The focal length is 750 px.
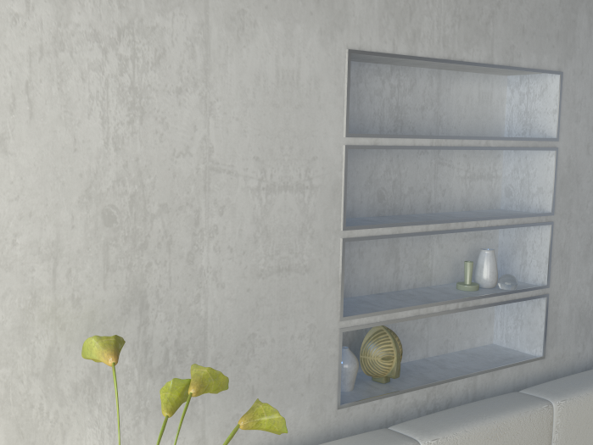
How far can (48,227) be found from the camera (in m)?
1.56

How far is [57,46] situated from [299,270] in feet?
2.70

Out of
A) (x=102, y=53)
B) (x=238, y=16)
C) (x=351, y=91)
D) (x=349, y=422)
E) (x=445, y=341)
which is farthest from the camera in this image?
(x=445, y=341)

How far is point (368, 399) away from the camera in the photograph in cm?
216

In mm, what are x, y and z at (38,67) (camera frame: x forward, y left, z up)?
(1518, 525, 316)

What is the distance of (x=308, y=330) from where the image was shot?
6.59 feet

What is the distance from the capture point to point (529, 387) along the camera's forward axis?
2.45 m

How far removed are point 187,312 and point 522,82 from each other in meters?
1.53

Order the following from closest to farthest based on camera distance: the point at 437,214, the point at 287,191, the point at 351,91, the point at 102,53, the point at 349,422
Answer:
the point at 102,53
the point at 287,191
the point at 349,422
the point at 351,91
the point at 437,214

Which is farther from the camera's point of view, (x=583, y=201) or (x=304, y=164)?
(x=583, y=201)

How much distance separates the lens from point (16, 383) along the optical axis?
5.11ft

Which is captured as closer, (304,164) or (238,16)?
(238,16)

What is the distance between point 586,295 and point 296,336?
1.31 meters

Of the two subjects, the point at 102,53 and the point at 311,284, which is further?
the point at 311,284

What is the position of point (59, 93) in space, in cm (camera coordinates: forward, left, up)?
(155, 49, 27)

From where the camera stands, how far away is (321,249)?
201 cm

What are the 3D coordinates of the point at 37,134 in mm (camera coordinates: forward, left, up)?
(1531, 531, 181)

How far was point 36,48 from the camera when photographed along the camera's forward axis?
1.51 metres

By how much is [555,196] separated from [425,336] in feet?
2.14

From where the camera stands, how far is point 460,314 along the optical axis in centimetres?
269

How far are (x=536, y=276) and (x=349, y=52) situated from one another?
1153 millimetres

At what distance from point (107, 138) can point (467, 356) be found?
5.16 ft

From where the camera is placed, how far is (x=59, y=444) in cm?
163
